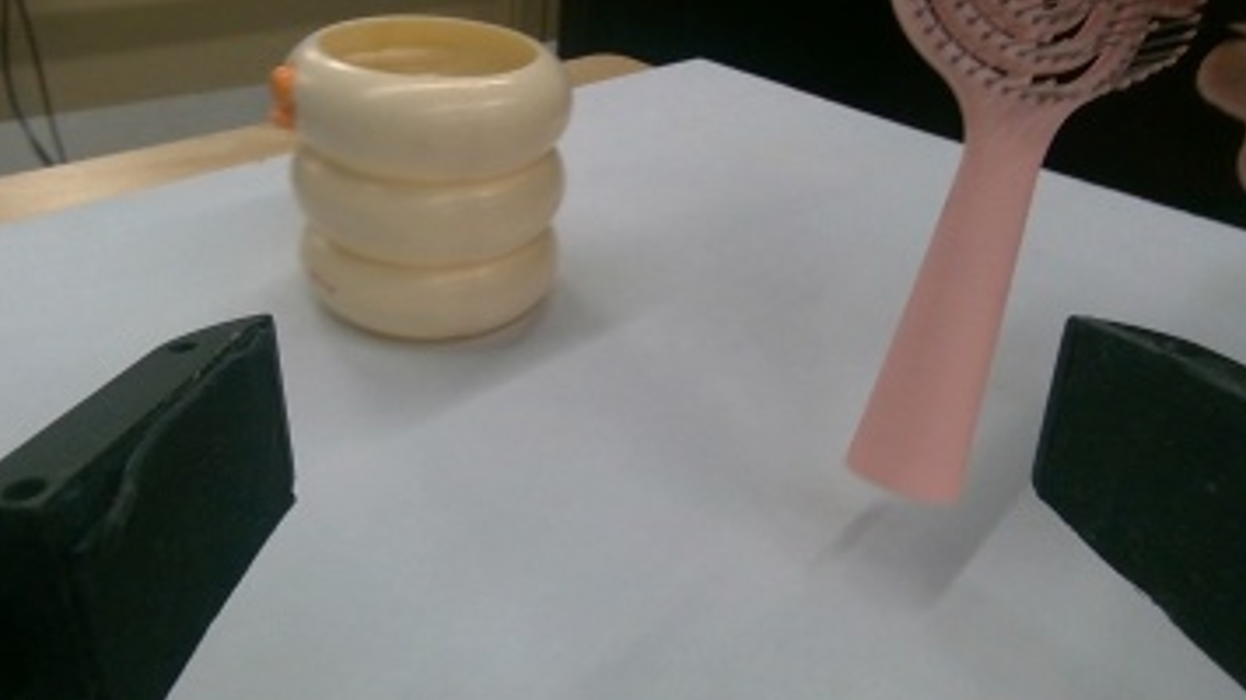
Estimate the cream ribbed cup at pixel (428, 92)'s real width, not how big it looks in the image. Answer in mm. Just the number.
95
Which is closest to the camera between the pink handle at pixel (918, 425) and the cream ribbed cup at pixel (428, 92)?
pink handle
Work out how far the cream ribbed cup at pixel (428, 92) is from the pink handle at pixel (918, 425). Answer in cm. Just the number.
17.6
